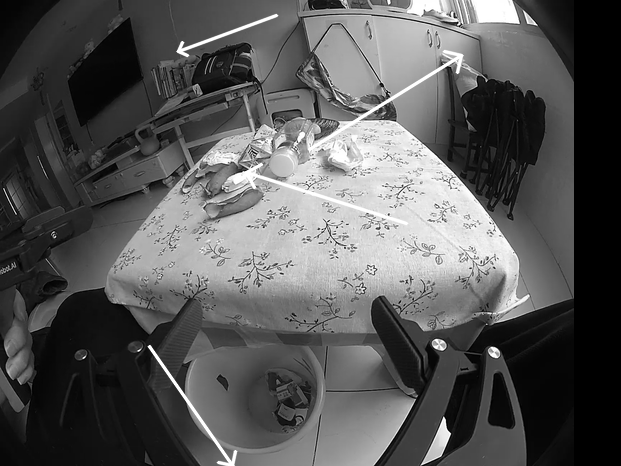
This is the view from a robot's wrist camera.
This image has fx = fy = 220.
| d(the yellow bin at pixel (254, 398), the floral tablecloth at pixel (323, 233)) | 46 centimeters |
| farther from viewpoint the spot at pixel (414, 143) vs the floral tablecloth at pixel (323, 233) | the spot at pixel (414, 143) |
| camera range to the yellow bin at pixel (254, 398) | 43 centimeters |
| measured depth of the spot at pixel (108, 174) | 150 centimeters |
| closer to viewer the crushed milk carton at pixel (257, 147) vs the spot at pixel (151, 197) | the crushed milk carton at pixel (257, 147) |
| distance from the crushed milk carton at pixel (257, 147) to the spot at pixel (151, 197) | 158 centimeters |
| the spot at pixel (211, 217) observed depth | 26 centimeters |
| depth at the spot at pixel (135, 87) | 123 centimeters |
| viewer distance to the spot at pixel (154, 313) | 24 centimeters |
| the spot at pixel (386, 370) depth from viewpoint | 43 centimeters |
